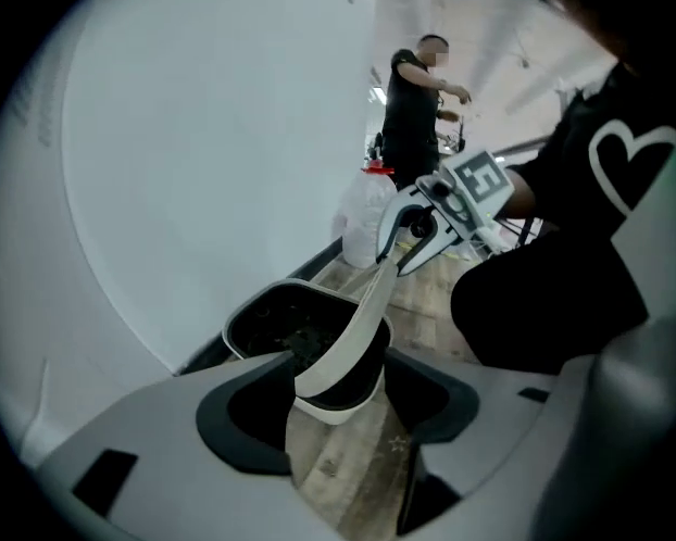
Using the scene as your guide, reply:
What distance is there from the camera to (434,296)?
0.68 m

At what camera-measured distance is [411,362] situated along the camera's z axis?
6.9cm

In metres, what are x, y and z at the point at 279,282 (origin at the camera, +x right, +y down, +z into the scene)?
(-0.132, 0.028, 0.361)

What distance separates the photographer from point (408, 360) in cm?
7.2

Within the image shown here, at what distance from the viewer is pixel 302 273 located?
68.3cm

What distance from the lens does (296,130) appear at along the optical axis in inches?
16.37

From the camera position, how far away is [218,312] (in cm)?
36.5

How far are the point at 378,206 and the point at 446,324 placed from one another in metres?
0.55

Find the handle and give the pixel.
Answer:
(354, 326)

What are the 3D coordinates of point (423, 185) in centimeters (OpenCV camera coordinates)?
(11.1, -11.2, 18.6)

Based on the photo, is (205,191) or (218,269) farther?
(218,269)

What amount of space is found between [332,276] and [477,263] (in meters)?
1.05

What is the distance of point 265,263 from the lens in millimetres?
488

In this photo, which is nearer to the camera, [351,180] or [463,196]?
[463,196]

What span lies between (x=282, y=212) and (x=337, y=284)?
15.84 inches

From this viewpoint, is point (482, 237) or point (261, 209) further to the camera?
point (482, 237)

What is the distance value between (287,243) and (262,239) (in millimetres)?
116

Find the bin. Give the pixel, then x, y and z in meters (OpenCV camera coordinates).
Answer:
[275, 321], at (-0.138, 0.111, 0.341)

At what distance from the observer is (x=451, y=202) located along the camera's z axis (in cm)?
17.2
